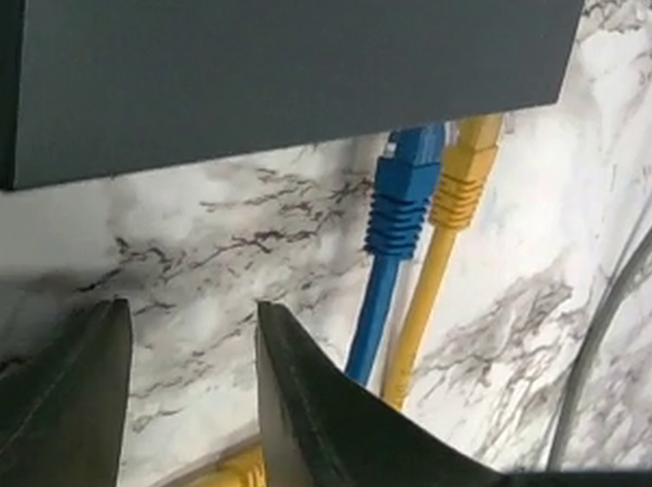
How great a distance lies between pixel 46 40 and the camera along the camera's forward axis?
0.078 metres

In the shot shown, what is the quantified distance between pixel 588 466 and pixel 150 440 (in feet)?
1.228

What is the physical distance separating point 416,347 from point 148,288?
103 millimetres

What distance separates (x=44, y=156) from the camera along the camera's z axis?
0.083 metres

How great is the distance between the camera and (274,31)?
0.107m

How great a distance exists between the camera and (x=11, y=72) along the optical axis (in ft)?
0.253

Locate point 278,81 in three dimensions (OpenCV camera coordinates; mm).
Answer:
(-6, -21, 112)

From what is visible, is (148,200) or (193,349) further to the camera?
(193,349)

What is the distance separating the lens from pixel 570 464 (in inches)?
18.02

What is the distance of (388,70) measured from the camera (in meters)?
0.135

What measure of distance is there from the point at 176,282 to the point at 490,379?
18.3cm

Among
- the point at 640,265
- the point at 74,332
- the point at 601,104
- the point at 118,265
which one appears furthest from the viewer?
the point at 640,265

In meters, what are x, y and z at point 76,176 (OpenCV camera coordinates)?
(-0.026, -0.007, 0.087)

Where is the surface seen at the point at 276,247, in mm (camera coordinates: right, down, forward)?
(-11, 1, 183)

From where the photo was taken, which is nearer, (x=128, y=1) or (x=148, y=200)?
(x=128, y=1)

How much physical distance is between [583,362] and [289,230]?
25.2cm

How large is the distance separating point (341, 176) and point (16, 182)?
118mm

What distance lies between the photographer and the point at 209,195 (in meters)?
0.160

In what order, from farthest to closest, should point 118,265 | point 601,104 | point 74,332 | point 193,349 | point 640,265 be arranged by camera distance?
point 640,265, point 601,104, point 193,349, point 118,265, point 74,332

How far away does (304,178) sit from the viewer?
18.2 cm

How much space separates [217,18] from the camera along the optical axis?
98mm

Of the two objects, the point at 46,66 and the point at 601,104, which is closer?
the point at 46,66

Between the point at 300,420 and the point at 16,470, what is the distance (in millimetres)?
30
